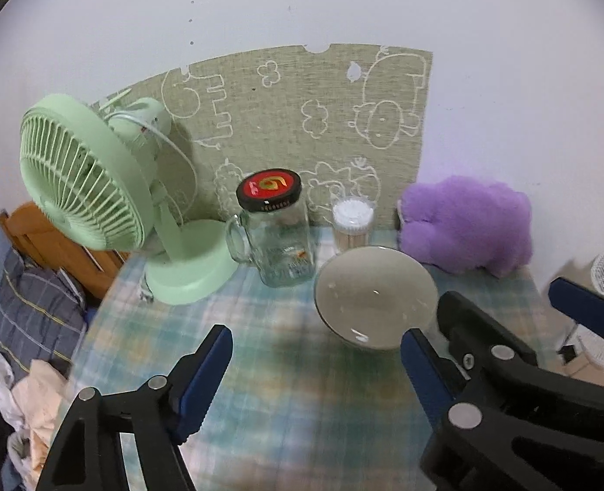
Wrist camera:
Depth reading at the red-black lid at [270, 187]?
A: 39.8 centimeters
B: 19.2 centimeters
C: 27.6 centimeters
C
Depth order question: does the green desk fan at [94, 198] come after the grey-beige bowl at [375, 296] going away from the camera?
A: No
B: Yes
A
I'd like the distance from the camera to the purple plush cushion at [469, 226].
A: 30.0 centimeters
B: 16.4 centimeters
A
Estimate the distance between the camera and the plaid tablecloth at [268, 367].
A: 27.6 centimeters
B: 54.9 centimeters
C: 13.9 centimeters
A
